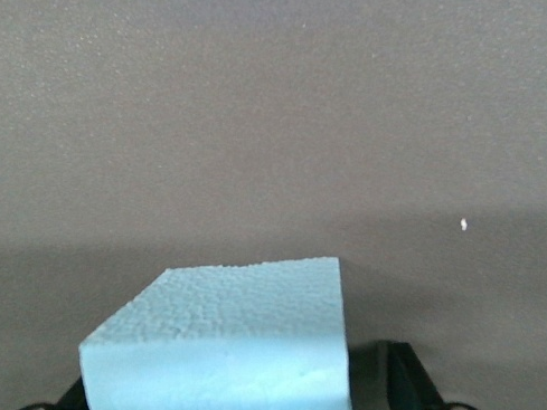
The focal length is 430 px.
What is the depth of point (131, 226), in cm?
15.0
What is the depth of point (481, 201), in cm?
14.2
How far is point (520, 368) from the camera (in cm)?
14.8
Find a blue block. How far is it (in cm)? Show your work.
Pixel: (216, 373)
Opposite edges: (84, 383), (347, 363)
Apparent span = √((347 − 84)² + (383 − 363)²) = 264 px
Physical span ≈ 6.1 cm
Depth = focal length × physical span ÷ apparent span = 430 × 6.1 ÷ 264 = 9.9 cm
